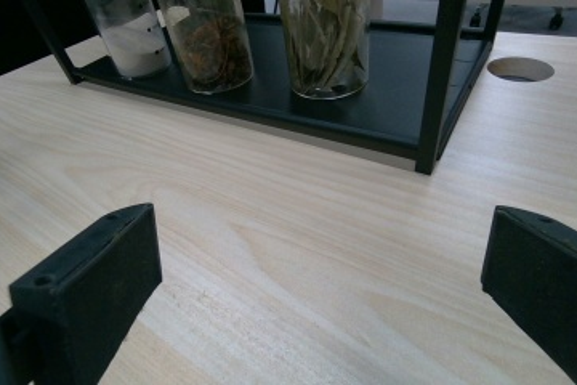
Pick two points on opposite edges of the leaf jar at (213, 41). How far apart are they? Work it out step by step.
Physical size ≈ 5.9 cm
Edges: (176, 48), (245, 36)
Apparent size = sqrt((245 - 176)^2 + (48 - 36)^2) = 70 px
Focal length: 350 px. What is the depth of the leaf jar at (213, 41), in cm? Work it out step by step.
Depth = focal length * physical size / apparent size = 350 * 5.9 / 70 = 29.5 cm
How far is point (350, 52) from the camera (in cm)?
25.5
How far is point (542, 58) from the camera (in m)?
0.307
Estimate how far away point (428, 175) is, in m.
0.213
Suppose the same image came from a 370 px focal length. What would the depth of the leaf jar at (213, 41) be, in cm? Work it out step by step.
Depth = focal length * physical size / apparent size = 370 * 5.9 / 70 = 31.2 cm
